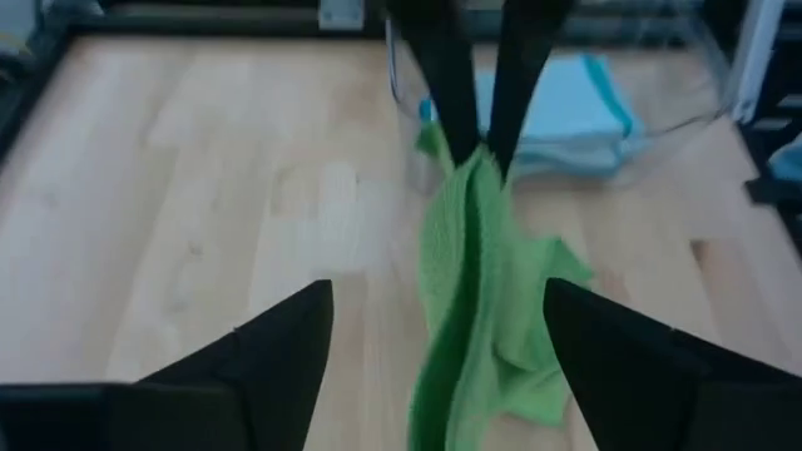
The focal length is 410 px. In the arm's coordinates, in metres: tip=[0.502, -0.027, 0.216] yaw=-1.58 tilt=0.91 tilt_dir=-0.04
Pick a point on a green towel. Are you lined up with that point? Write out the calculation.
Green towel: at (469, 279)
Spot straight below the gripper: (435, 320)
Gap right in the image ≈ 0.009 m
Gap up in the image ≈ 0.010 m
Image right, in the arm's axes = (cos(yaw), sin(yaw)) = (cos(-1.58), sin(-1.58)) = (-0.009, -1.000)
Image up, in the arm's axes = (-sin(yaw), cos(yaw)) = (1.000, -0.009)
Move = gap right × image right + gap up × image up = 0.009 × (-0.009, -1.000) + 0.010 × (1.000, -0.009) = (0.010, -0.009) m
Goal = tip + move = (0.502, -0.027) + (0.010, -0.009) = (0.512, -0.036) m
Distance to move = √(0.010² + (-0.009)²) = 0.013 m
Lined up (within 0.02 m)? 0.013 < 0.02, so yes
